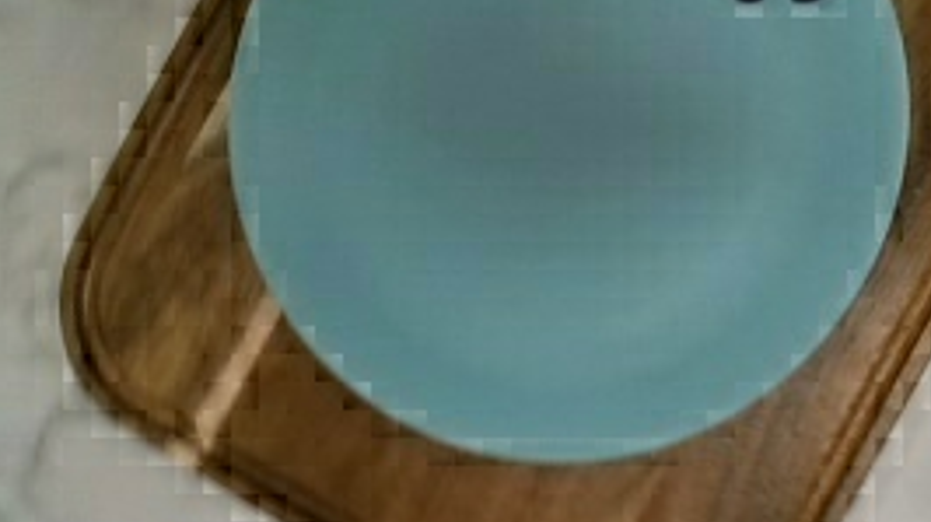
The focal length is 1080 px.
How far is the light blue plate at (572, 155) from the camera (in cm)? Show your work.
Real size ≈ 25.0 cm
Edge pixels: (247, 26), (853, 300)
Size in pixels = √((853 - 247)² + (300 - 26)²) = 665 px
Distance = focal length · real size / size in pixels = 1080 · 25.0 / 665 = 40.6 cm
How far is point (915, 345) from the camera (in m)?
0.403
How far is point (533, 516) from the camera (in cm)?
41.4
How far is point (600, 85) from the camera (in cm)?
41.6
